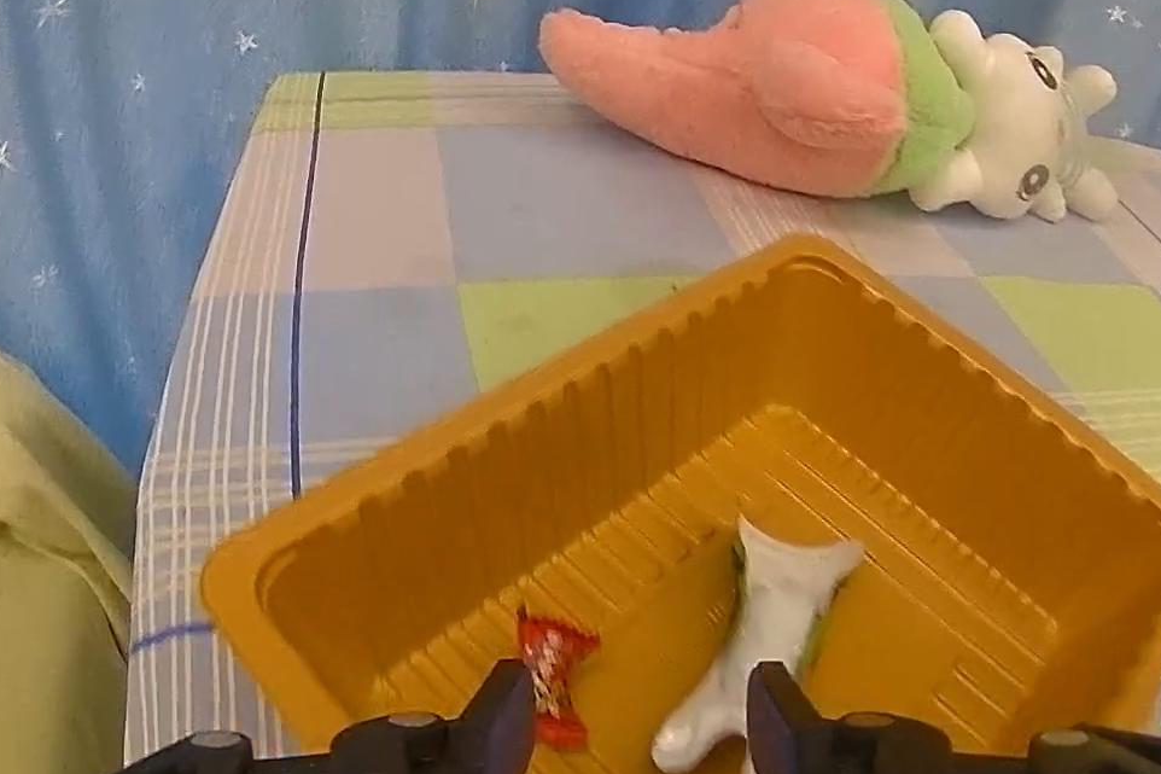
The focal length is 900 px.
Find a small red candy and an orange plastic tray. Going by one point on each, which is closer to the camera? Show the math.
Small red candy: at (563, 642), depth ≈ 26.8 cm
Orange plastic tray: at (1026, 588), depth ≈ 33.6 cm
Depths: 26.8 < 33.6
Answer: small red candy
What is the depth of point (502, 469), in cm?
27.4
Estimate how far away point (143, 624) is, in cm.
26.9
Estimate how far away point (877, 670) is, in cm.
30.3
